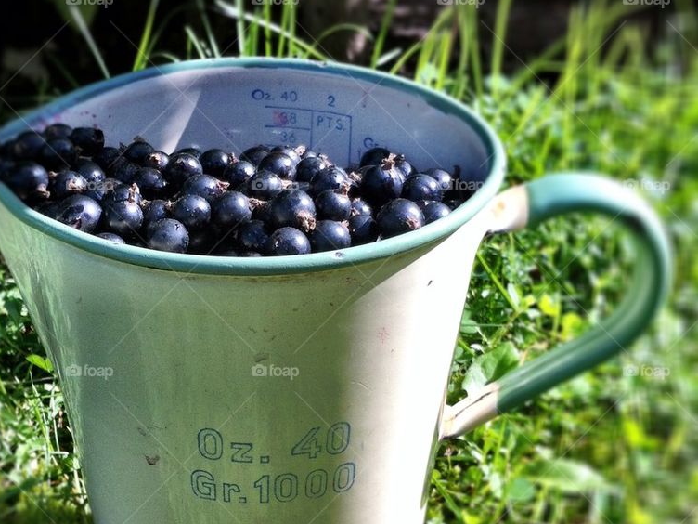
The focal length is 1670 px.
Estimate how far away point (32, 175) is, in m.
0.470
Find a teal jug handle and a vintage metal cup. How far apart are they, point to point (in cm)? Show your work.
Teal jug handle: at (607, 329), depth ~ 46.8 cm
Vintage metal cup: at (282, 367), depth ~ 44.6 cm
Offset in the image plane ~ 9.2 cm
Depth offset = 46.8 - 44.6 = 2.2 cm
Total distance = sqrt(offset in the image plane**2 + depth offset**2) = sqrt(9.2**2 + 2.2**2) = 9.5 cm
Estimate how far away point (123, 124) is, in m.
0.524
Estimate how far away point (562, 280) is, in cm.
64.7
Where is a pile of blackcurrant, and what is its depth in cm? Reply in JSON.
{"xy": [215, 190], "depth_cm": 46.7}
